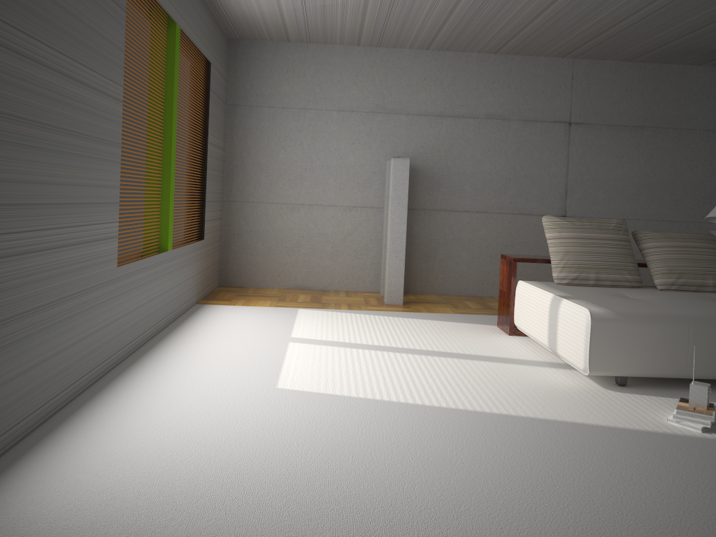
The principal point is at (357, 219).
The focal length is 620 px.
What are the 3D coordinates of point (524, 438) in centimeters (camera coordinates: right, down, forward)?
(85, 112, 315)

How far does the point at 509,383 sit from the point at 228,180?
487 cm

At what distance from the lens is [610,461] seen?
291 cm

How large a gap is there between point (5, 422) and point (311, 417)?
143 cm

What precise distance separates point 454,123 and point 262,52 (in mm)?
2616

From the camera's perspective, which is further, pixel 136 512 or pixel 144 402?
pixel 144 402

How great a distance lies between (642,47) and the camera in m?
7.36

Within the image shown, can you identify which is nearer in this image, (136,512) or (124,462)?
(136,512)

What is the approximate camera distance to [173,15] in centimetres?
513

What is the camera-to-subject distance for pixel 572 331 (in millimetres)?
4285

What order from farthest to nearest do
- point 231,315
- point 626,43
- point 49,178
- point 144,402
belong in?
point 626,43
point 231,315
point 144,402
point 49,178

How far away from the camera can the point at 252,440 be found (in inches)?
116

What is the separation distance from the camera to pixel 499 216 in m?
8.05

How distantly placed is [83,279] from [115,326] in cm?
67

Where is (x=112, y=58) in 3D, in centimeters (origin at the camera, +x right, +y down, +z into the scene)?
(-150, -98, 377)

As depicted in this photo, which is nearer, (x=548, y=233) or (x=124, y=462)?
(x=124, y=462)

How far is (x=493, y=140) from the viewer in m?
8.01

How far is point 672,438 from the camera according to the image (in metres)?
3.24

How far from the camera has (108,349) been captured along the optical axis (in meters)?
3.92

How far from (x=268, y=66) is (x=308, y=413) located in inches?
215

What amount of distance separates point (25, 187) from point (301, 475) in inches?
69.1

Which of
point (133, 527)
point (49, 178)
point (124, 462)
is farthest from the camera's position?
point (49, 178)

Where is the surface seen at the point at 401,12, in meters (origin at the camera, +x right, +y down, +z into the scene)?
(0.45, -2.15, 6.43)
